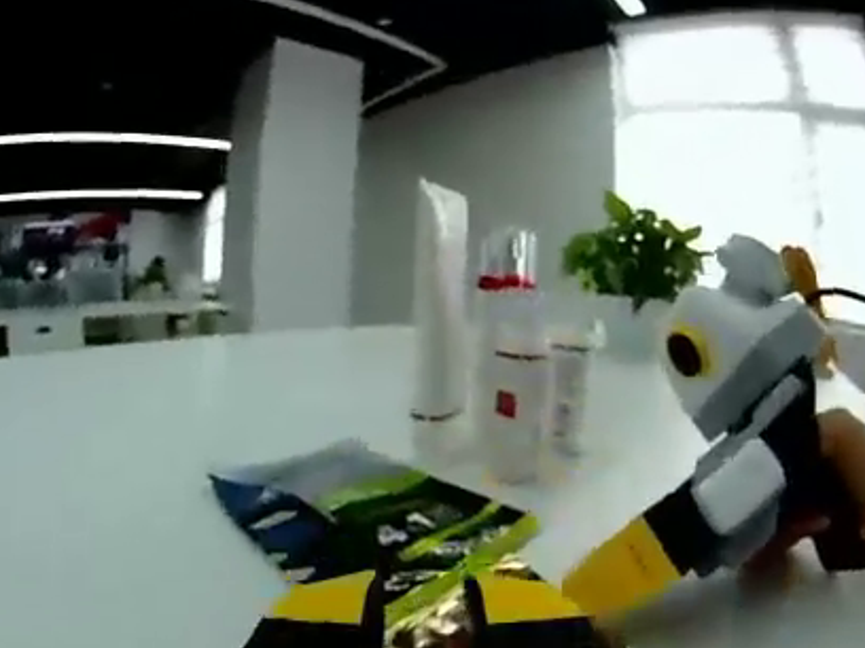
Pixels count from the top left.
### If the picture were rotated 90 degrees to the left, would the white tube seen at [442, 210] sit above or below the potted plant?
below

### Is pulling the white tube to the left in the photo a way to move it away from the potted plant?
yes

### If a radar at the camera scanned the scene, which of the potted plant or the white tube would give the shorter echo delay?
the white tube

